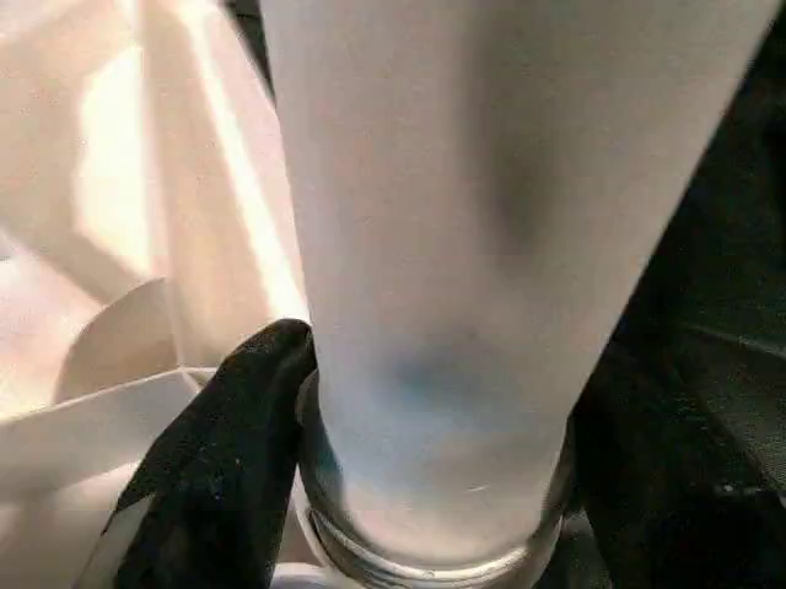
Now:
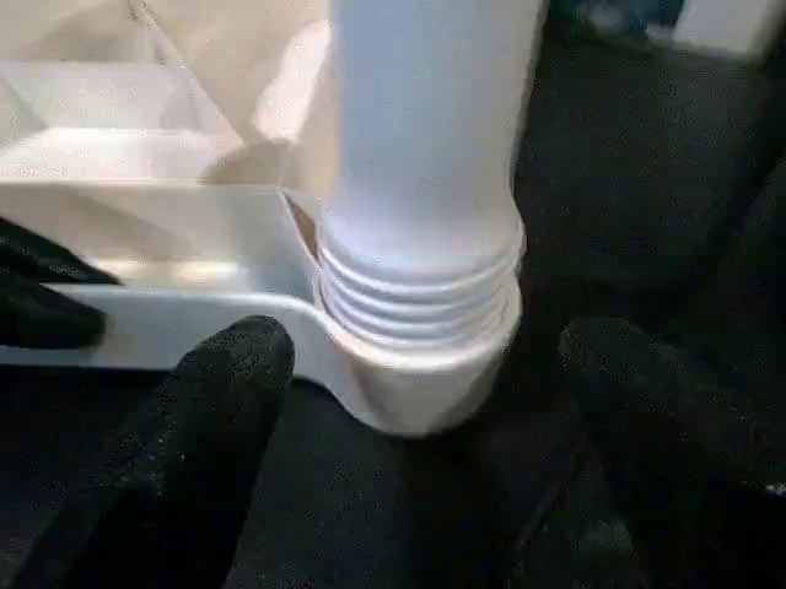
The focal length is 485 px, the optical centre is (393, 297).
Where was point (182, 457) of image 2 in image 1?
on the gripper
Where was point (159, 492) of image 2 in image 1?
on the gripper
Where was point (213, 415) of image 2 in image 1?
on the gripper
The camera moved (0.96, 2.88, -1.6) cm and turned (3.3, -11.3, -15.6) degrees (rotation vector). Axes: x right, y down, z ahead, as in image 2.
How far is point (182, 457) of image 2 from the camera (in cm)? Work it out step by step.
In image 1: it moves with the camera, so can't triangulate
Depth by eye ≈ 6.6 cm
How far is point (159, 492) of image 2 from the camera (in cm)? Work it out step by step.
In image 1: it moves with the camera, so can't triangulate
Depth by eye ≈ 6.2 cm
